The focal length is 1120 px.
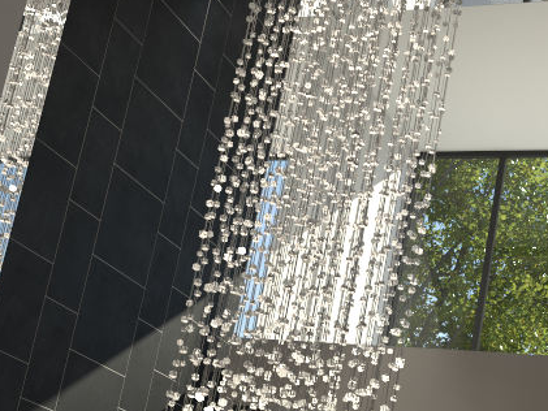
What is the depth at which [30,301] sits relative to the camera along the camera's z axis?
597cm

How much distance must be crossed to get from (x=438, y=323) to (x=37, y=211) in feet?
16.2

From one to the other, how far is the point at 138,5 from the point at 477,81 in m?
3.54

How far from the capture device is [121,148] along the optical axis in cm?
671

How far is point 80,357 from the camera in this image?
632cm

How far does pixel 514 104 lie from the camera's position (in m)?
9.65

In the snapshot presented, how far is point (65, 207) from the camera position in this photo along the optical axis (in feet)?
20.5

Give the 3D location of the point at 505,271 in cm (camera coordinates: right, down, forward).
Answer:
(208, 58, 999)

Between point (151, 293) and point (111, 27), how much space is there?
5.10ft

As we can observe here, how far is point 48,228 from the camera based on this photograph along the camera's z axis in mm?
6120

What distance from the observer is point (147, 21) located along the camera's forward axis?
698 centimetres

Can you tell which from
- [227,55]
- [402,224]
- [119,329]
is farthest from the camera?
[227,55]

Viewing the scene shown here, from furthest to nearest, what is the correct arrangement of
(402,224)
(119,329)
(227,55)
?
(227,55) > (119,329) > (402,224)

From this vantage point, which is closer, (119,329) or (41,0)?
(41,0)

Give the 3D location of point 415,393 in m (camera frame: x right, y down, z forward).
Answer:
(0.94, 1.25, 7.37)

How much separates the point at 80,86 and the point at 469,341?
4.80m

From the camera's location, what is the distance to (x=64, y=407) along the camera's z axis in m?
6.18

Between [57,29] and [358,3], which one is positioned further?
[358,3]

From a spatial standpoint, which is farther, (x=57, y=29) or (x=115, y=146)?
(x=115, y=146)

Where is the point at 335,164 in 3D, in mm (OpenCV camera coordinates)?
(350, -222, 6440)

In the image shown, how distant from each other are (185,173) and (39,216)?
4.73 feet

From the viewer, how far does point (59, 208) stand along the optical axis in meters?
6.20

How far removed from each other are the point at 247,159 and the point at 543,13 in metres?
3.14
